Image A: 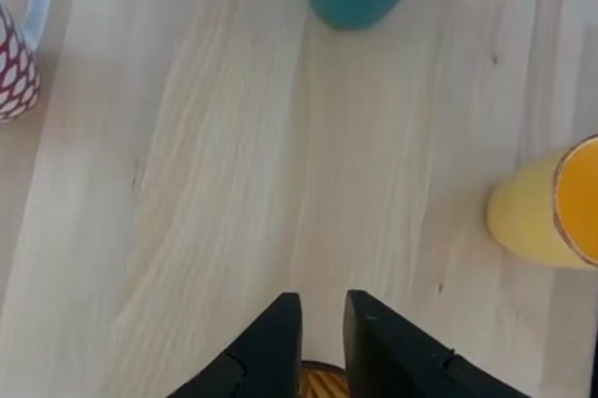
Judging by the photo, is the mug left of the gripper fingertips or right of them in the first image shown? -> Right
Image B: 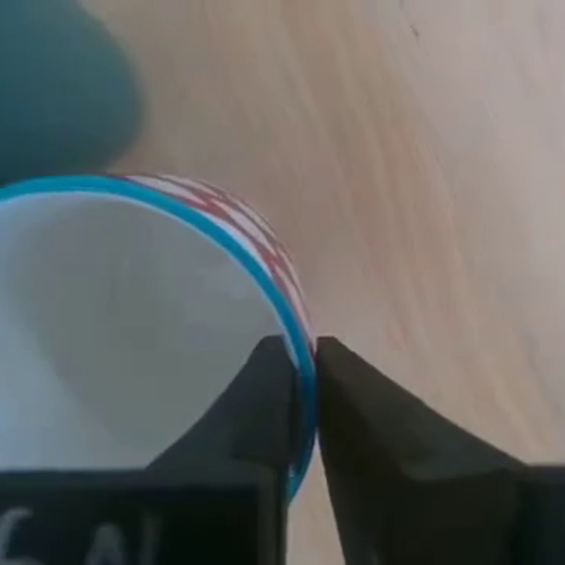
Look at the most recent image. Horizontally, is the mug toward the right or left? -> Left
